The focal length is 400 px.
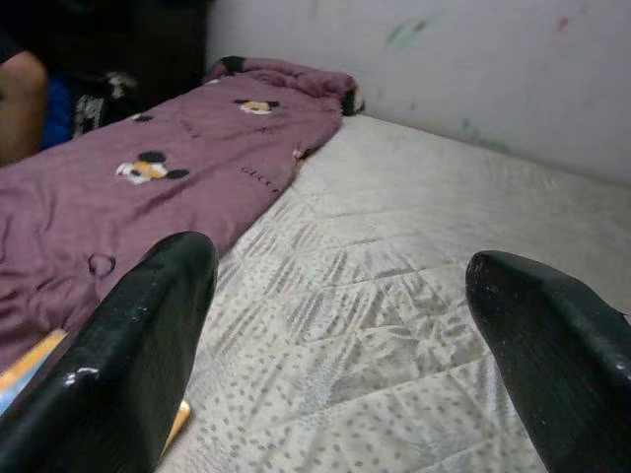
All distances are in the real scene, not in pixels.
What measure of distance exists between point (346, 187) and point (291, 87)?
573mm

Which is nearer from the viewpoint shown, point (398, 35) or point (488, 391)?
point (488, 391)

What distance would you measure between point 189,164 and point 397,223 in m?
0.456

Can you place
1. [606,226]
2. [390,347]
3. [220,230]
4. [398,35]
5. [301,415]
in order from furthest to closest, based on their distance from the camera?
[398,35], [606,226], [220,230], [390,347], [301,415]

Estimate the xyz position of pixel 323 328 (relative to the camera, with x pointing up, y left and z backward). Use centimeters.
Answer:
(-13.1, -1.0, -57.2)

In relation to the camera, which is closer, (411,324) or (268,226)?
(411,324)

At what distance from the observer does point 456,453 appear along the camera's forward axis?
451mm

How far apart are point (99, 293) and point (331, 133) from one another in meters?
0.817

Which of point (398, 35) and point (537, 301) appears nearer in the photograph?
point (537, 301)

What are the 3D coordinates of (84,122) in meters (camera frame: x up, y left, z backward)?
(0.369, 0.750, -1.290)

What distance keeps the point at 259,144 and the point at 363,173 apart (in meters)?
0.266

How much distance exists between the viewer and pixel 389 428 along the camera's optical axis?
464 millimetres

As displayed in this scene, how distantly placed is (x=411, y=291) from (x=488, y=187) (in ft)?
1.769

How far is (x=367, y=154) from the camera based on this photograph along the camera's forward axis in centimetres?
110.7

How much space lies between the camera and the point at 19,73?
1004 mm

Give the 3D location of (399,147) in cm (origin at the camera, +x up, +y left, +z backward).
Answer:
(26.6, -24.7, -118.8)

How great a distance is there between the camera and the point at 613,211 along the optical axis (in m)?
1.073

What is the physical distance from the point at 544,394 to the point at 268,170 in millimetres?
841

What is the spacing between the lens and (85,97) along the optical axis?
1.276 meters

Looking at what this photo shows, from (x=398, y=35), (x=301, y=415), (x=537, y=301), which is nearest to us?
(x=537, y=301)

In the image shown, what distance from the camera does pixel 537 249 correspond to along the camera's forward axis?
84.3cm

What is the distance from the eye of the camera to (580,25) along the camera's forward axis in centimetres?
109.9

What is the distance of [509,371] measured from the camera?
0.277ft
